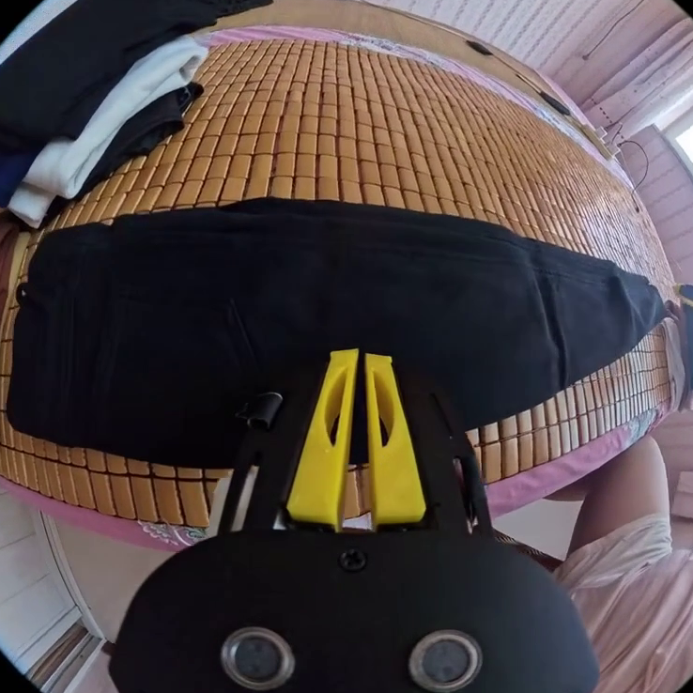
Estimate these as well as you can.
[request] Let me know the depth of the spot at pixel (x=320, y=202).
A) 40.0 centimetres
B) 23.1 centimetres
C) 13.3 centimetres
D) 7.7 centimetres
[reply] B) 23.1 centimetres
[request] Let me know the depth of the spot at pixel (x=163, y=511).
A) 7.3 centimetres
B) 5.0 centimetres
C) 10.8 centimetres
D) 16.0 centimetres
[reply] D) 16.0 centimetres
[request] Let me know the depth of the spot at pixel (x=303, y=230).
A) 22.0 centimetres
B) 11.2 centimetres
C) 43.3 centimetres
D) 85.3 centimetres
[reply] A) 22.0 centimetres
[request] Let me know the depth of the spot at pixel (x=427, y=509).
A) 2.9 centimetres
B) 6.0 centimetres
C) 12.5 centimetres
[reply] B) 6.0 centimetres
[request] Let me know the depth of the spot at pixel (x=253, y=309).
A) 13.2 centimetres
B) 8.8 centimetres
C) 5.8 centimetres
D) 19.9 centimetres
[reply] D) 19.9 centimetres
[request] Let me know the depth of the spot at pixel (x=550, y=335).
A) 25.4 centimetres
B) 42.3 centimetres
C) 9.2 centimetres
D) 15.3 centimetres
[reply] A) 25.4 centimetres
